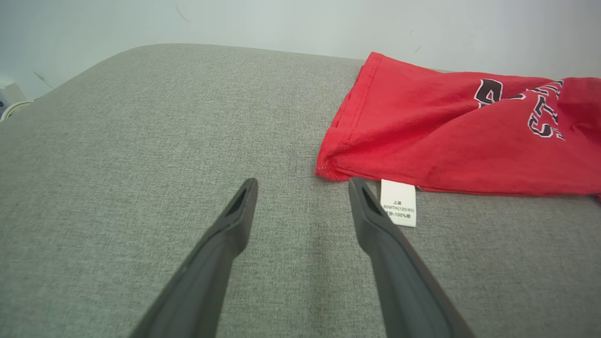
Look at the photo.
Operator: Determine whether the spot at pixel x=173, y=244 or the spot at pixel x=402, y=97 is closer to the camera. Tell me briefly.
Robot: Closer: the spot at pixel x=173, y=244
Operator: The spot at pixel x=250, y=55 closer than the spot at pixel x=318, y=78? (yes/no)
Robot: no
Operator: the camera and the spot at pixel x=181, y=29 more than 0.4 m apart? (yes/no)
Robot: yes
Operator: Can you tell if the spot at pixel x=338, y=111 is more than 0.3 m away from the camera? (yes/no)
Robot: no
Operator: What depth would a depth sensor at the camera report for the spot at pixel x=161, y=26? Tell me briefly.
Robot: Roughly 0.535 m from the viewpoint.
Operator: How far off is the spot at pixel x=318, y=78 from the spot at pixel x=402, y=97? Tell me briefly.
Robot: Approximately 0.108 m.
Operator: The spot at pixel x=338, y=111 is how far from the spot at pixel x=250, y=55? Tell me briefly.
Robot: 0.203 m
